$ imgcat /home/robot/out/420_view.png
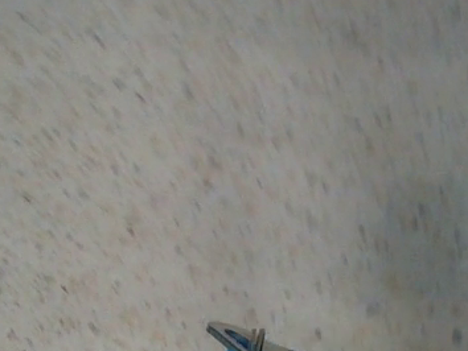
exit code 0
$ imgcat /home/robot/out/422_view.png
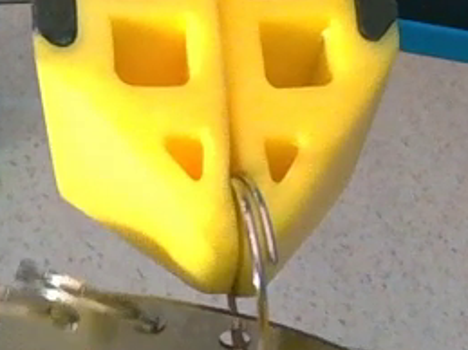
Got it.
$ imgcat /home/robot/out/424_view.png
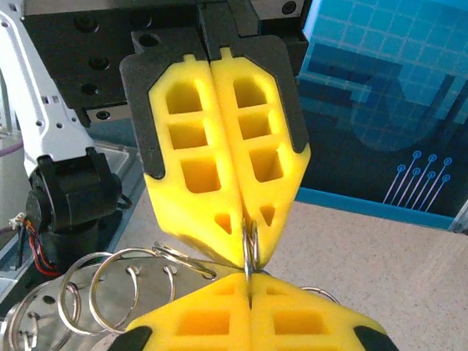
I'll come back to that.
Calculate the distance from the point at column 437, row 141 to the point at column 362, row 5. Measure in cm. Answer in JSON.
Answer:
{"result_cm": 33.0}
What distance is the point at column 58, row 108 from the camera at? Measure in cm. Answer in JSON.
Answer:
{"result_cm": 35.0}
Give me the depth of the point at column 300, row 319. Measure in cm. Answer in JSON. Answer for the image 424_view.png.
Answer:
{"result_cm": 7.2}
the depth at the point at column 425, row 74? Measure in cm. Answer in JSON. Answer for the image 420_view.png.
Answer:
{"result_cm": 17.9}
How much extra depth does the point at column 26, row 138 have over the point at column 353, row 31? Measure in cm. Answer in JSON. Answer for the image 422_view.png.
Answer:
{"result_cm": 37.1}
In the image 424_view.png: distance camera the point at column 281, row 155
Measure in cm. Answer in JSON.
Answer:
{"result_cm": 10.0}
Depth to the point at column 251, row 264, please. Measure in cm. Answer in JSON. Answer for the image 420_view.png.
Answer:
{"result_cm": 19.1}
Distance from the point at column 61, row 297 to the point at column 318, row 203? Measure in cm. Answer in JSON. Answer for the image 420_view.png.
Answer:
{"result_cm": 11.6}
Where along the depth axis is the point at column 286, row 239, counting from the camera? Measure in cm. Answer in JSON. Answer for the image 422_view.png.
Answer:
{"result_cm": 9.5}
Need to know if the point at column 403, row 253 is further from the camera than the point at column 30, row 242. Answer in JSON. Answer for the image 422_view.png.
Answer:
{"result": true}
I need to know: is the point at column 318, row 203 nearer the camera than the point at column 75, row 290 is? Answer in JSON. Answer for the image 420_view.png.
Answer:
{"result": true}
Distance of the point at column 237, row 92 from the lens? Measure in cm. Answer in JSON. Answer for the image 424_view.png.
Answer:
{"result_cm": 10.4}
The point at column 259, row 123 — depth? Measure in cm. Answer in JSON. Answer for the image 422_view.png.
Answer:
{"result_cm": 9.3}
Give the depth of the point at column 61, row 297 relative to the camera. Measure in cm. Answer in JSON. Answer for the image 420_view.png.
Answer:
{"result_cm": 21.7}
